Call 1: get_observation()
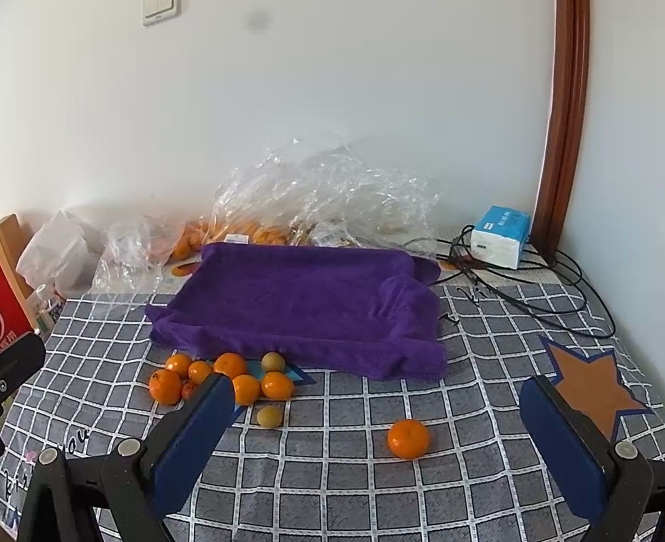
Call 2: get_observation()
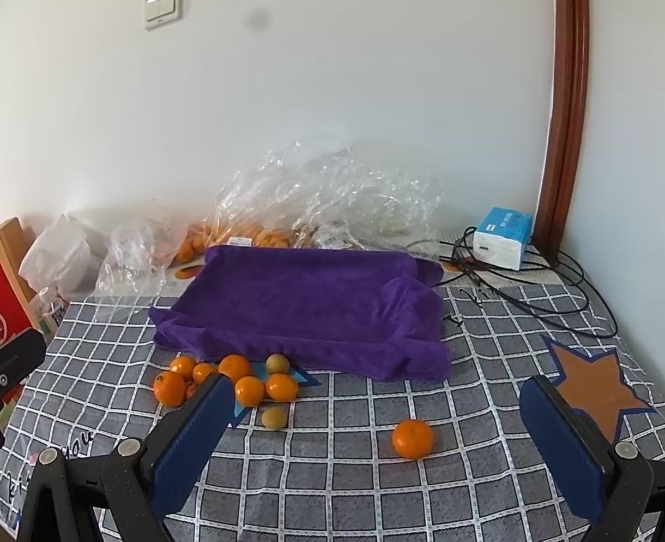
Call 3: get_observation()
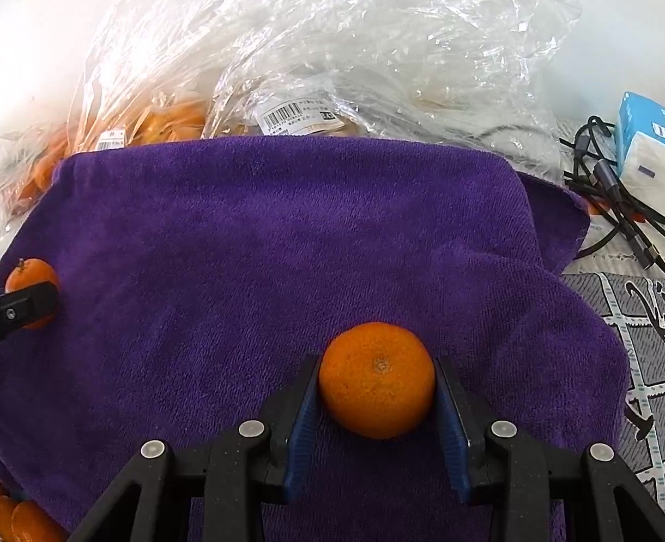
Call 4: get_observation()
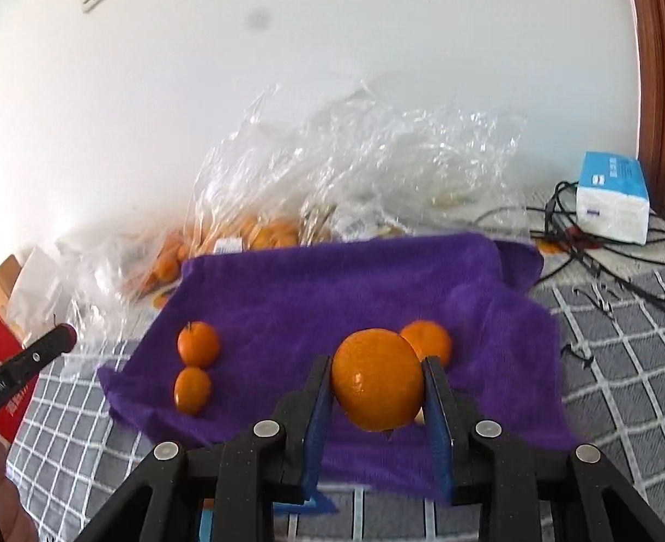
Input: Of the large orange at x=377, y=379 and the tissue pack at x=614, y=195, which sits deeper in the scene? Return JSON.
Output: {"result": "tissue pack"}
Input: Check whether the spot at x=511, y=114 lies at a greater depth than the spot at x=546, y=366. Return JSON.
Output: {"result": true}
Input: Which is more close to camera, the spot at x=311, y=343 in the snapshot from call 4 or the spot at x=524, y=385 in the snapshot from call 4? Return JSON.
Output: {"result": "spot at x=524, y=385 in the snapshot from call 4"}
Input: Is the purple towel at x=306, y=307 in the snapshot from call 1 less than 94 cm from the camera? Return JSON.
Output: {"result": true}
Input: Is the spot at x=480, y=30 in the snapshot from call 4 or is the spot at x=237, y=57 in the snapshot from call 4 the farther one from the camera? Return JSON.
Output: {"result": "spot at x=237, y=57 in the snapshot from call 4"}
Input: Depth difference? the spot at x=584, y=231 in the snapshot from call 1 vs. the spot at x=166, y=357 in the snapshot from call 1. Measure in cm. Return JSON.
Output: {"result_cm": 11.0}
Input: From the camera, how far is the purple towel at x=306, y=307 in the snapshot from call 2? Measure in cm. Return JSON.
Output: {"result_cm": 47.5}
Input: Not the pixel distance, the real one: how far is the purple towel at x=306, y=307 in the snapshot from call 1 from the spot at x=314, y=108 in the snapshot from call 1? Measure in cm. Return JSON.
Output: {"result_cm": 36.7}
